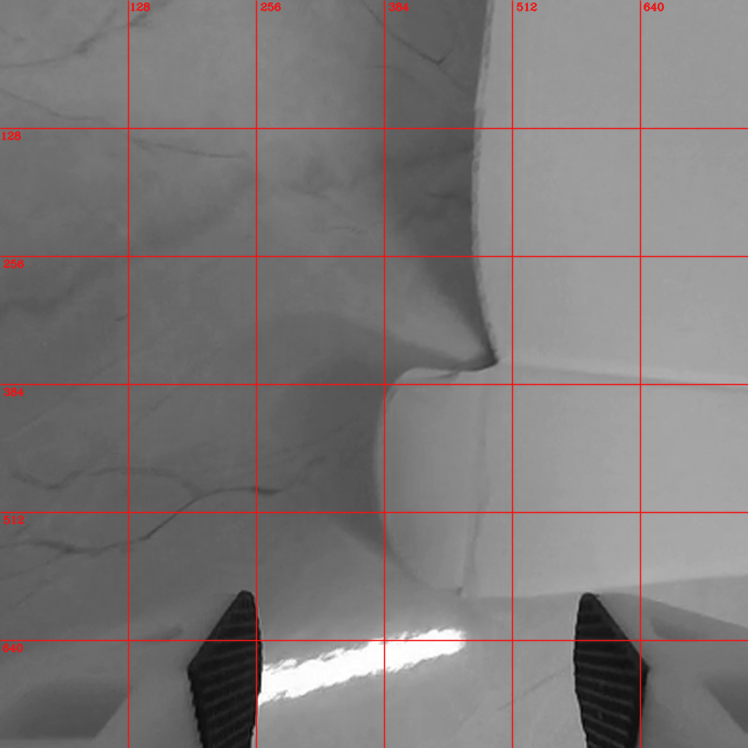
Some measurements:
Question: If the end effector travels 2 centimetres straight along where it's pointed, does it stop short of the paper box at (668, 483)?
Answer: yes

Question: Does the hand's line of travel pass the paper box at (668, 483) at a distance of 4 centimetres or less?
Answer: no

